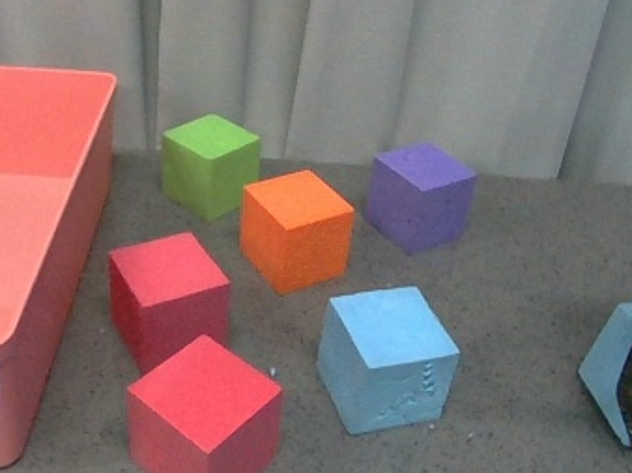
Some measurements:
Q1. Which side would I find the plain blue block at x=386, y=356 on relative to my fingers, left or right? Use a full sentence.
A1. The lateral correction needed for the plain blue block at x=386, y=356 is to the right.

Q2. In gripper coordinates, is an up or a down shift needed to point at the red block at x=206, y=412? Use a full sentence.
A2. For pointing at the red block at x=206, y=412, the required vertical shift in the gripper's own frame is down.

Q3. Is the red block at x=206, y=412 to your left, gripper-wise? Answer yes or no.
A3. yes

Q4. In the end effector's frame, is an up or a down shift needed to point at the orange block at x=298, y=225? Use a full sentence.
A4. For pointing at the orange block at x=298, y=225, the required vertical shift in the gripper's own frame is down.

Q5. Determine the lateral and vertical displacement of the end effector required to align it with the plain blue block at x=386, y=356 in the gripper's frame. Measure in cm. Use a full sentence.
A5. The sideways and vertical offset from the gripper's axis to the plain blue block at x=386, y=356 is 7.7 cm to the right and 20.6 cm down.

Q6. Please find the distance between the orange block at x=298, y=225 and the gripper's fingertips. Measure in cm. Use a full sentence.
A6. The straight-line distance between the gripper tips and the orange block at x=298, y=225 is 42.6 cm.

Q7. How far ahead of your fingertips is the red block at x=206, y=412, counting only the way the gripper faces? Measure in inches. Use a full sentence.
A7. The axial distance from the jaws to the red block at x=206, y=412 is 8.0 in.

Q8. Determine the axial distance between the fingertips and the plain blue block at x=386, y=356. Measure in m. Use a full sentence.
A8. The axial distance from the jaws to the plain blue block at x=386, y=356 is 0.249 m.

